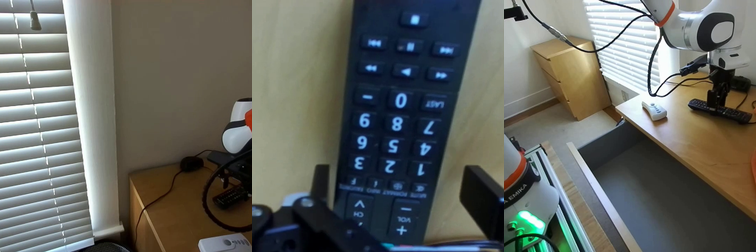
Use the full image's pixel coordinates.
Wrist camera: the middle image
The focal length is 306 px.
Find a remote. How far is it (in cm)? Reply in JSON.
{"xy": [398, 112], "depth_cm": 13.6}
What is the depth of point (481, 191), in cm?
14.1
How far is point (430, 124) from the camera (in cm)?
13.6
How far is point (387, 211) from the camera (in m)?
0.155
